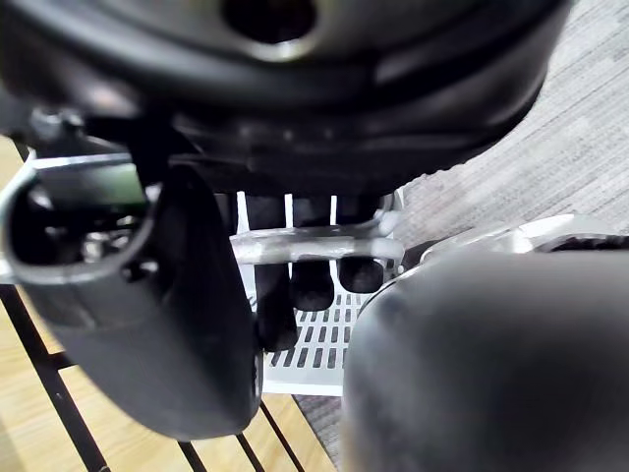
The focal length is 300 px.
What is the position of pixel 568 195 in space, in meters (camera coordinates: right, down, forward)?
(0.489, -0.088, 0.578)

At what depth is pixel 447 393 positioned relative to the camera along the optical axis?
6.3 cm

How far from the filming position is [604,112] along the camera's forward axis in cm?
55.4

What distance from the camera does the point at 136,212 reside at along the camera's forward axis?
0.049 m

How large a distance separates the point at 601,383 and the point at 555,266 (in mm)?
43

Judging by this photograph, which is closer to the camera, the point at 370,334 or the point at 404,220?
the point at 370,334

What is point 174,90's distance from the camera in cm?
4.4

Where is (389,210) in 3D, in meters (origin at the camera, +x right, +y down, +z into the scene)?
(0.023, -0.009, 0.096)

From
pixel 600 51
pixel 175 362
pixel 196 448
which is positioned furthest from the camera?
pixel 600 51

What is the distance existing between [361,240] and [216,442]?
1.280 ft

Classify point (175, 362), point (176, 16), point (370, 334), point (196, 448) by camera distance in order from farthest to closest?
point (196, 448), point (370, 334), point (175, 362), point (176, 16)

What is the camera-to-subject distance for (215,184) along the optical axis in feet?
0.211

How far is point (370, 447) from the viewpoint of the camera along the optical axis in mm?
71

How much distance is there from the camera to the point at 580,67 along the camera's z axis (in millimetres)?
561

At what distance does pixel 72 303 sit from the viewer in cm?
4.6

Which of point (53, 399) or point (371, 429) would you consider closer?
point (371, 429)

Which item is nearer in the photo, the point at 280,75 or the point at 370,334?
the point at 280,75

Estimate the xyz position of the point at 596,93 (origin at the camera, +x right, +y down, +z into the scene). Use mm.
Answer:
(531, -281, 556)

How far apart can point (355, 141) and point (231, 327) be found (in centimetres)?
4.9

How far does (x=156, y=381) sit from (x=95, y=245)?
0.032 m

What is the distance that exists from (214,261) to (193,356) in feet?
0.067

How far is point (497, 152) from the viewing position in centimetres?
60.9

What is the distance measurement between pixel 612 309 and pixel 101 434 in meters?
0.356
